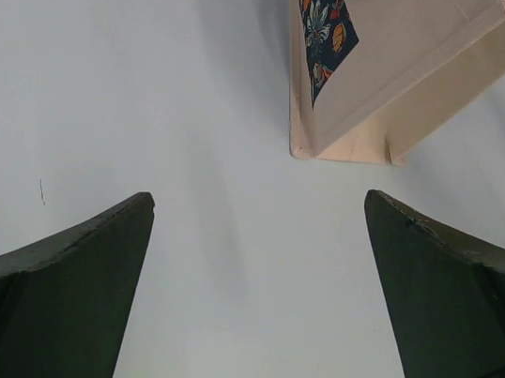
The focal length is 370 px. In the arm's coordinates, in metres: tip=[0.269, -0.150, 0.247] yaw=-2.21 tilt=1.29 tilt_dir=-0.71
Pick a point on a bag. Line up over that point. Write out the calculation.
Bag: pixel (395, 47)
Where the gripper would land: (204, 265)
Error right in the picture ≈ 0.115 m
Error up in the picture ≈ 0.137 m
Picture right, in the arm's axes = (cos(yaw), sin(yaw)) = (cos(-2.21), sin(-2.21)) = (-0.597, -0.803)
Picture up, in the arm's axes = (-sin(yaw), cos(yaw)) = (0.803, -0.597)
Move = error right × picture right + error up × picture up = 0.115 × (-0.597, -0.803) + 0.137 × (0.803, -0.597) = (0.041, -0.174) m
Goal = tip + move = (0.269, -0.150) + (0.041, -0.174) = (0.310, -0.324) m
Length of the move = √(0.041² + (-0.174)²) = 0.179 m
Lined up before moving (within 0.02 m)? 0.179 ≥ 0.02, so no
